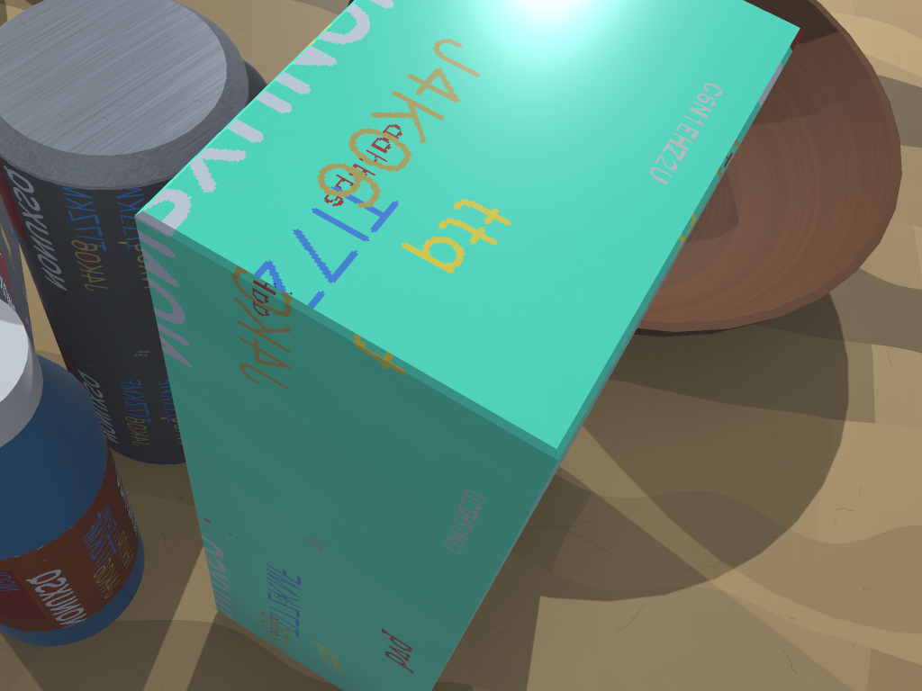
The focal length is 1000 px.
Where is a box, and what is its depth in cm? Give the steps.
Position in the image: (428, 295)
Edge pixels: (201, 151), (607, 379)
Apparent size = sqrt((607 - 201)**2 + (379 - 151)**2) = 466 px
Physical size ~ 6.1 cm
Distance from the camera = focal length * physical size / apparent size = 1000 * 6.1 / 466 = 13.1 cm
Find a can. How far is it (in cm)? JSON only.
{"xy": [94, 167], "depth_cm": 18.4}
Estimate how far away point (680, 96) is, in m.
0.152
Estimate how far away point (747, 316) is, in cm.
29.5
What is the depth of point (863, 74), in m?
0.361
